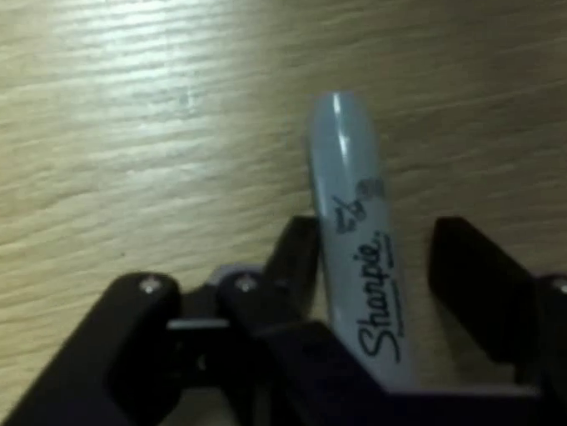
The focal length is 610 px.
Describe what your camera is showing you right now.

I see a light wood-grain surface with a bright glare toward the upper left. A grey Sharpie lies on it with its printed logo facing up, between the black fingers of my gripper. The image is somewhat blurry.

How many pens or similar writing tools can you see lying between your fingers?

There is one.

Where along the depth axis is the marker at pixel (349, 163), counting from the camera?

Approx. 0.161 m.

Compute the depth of the spot at (259, 174) in camera coordinates.

Approx. 0.178 m.

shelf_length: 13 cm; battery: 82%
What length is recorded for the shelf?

13 cm

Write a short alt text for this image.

A grey Sharpie marker on a wood-grain surface between the black fingers of a gripper.

What's the range from the camera to the spot at (479, 160)?

Approx. 0.185 m.

